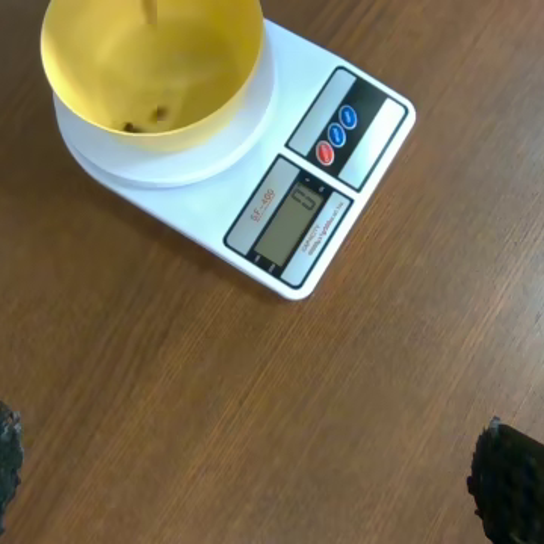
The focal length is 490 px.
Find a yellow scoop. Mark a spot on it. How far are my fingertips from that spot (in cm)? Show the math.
Where the fingertips would meet: at (249, 447), depth ~ 9.5 cm
Yellow scoop: at (148, 76), depth ~ 30.3 cm
Ahead = object depth - fingertip depth = 30.3 - 9.5 = 20.8 cm
Right of the fingertips ~ -6.5 cm
Down from the fingertips ~ -15.6 cm
Straight-line distance = sqrt(ahead**2 + right**2 + down**2) = sqrt(20.8**2 + (-6.5)**2 + (-15.6)**2) = 26.8 cm
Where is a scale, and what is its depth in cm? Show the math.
Location: (262, 194)
Edges: (166, 223), (285, 30)
Span in the image = sqrt((285 - 166)**2 + (223 - 30)**2) = 227 px
Real span ~ 15.2 cm
Distance from the camera = focal length * real span / span in the image = 490 * 15.2 / 227 = 32.8 cm
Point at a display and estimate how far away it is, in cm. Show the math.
Location: (278, 241)
Edges: (267, 258), (310, 189)
Span in the image = sqrt((310 - 267)**2 + (258 - 189)**2) = 81 px
Real span ~ 5.1 cm
Distance from the camera = focal length * real span / span in the image = 490 * 5.1 / 81 = 30.9 cm
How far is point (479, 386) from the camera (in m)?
0.30
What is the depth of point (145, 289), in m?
0.32
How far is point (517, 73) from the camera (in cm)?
33.8
